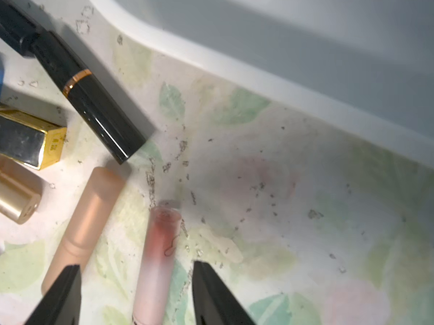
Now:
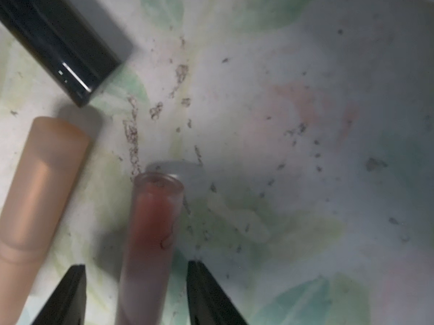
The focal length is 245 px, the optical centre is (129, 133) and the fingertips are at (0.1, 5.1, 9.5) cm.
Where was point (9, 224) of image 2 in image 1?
[74, 231]
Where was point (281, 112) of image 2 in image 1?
[247, 174]
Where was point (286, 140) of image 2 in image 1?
[251, 192]
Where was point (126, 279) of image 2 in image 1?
[142, 278]
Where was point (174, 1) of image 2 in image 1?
[179, 104]
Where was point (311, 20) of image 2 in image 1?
[263, 119]
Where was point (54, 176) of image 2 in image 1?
[102, 203]
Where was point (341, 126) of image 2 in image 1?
[289, 186]
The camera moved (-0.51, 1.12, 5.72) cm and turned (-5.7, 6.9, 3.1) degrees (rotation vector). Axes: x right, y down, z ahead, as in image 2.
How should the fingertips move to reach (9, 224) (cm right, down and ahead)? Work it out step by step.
In image 1: (74, 231)
Lens distortion: small
With the camera's turn undone = (74, 231) rotated by (5.7, -6.9, -3.1) degrees = (49, 210)
Parallax in x = 49 − 9 = 40 px
Pixels from centre = 49 − 129 = -80 px
Depth = (focal length × move right − pixels from centre × move ahead) / parallax = (245 × (-0.51) − (-80) × 5.72) / 40 = (-124.95 − (-457.6)) / 40 = 332.65 / 40 = 8.3 cm
Right of the camera ≈ -4.1 cm
Down from the camera ≈ 2.9 cm
Offset = (right, down, depth) − fingertips = (-4.1, 2.9, 8.3) − (0.1, 5.1, 9.5) = (-4.2, -2.2, -1.2) cm
Between the fingers? no
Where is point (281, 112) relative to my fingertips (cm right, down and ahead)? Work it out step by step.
In image 1: (247, 174)
Lens distortion: small
With the camera's turn undone = (247, 174) rotated by (5.7, -6.9, -3.1) degrees = (213, 143)
Parallax in x = 213 − 281 = -68 px
Pixels from centre = 213 − 129 = 84 px
Depth = (focal length × move right − pixels from centre × move ahead) / parallax = (245 × (-0.51) − 84 × 5.72) / (-68) = (-124.95 − 480.48) / (-68) = -605.43 / (-68) = 8.9 cm
Right of the camera = (x − centre x) × depth / focal length = (281 − 129) × 8.9 / 245 = 5.5 cm
Down from the camera = (y − centre y) × depth / focal length = (112 − 133) × 8.9 / 245 = -0.8 cm
Offset = (right, down, depth) − fingertips = (5.5, -0.8, 8.9) − (0.1, 5.1, 9.5) = (5.4, -5.9, -0.6) cm
Between the fingers? no
